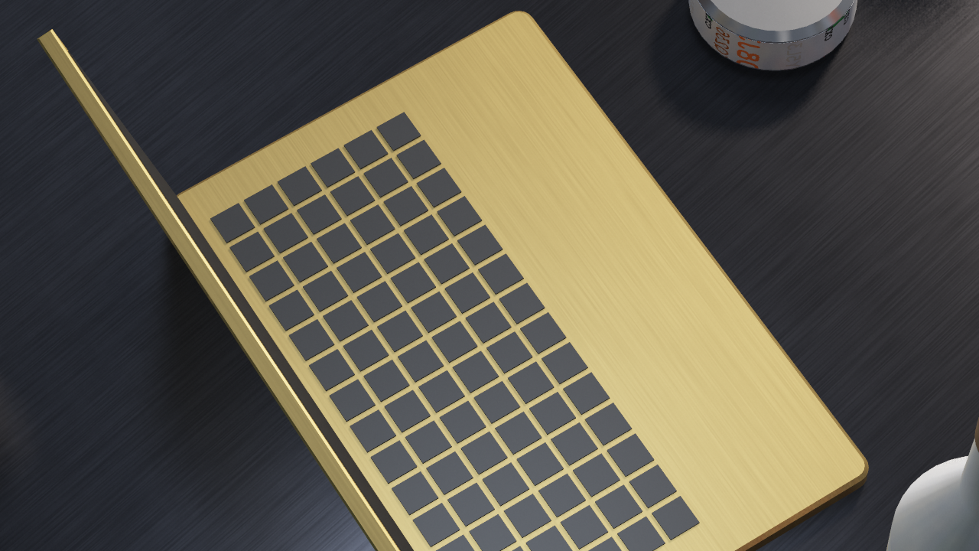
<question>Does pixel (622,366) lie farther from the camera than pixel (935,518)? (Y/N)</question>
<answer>Y.</answer>
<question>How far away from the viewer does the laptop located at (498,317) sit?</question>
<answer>150 cm.</answer>
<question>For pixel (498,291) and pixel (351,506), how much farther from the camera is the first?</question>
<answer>25 cm.</answer>
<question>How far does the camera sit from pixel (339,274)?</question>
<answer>152 cm.</answer>
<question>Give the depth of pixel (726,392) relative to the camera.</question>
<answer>148 cm.</answer>
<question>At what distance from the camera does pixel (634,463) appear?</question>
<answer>147 cm.</answer>
